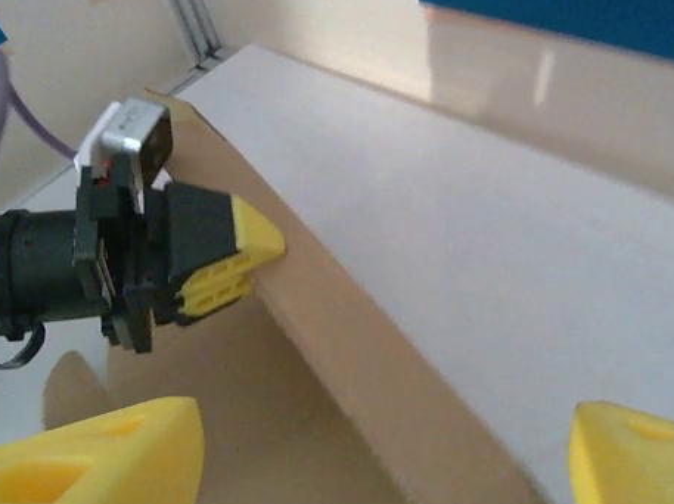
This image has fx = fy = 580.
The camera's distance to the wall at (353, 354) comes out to 27.2 centimeters.
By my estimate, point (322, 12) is 68.0 centimeters from the camera.
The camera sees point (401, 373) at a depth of 25.9 centimeters.
